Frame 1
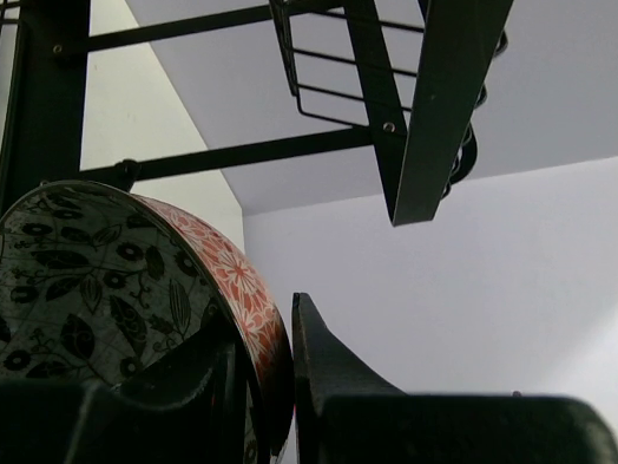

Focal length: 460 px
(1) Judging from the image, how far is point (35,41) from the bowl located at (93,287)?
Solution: approximately 216 millimetres
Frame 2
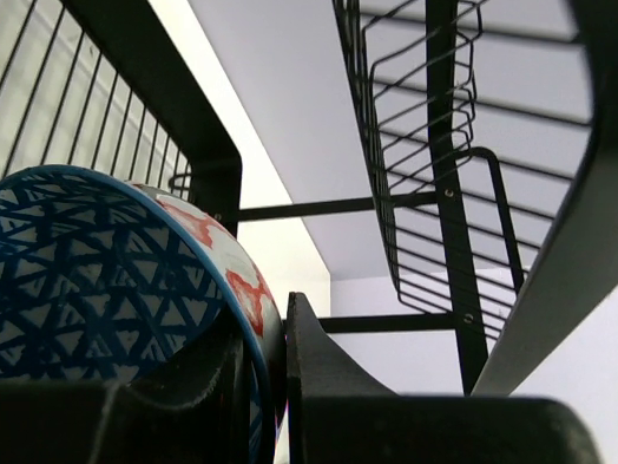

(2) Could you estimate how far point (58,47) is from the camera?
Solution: approximately 280 millimetres
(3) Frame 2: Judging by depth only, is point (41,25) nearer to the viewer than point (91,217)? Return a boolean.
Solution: false
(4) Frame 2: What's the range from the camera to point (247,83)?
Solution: approximately 595 millimetres
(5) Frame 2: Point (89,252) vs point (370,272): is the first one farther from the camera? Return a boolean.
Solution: false
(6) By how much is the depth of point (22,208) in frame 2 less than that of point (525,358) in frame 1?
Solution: 759 millimetres
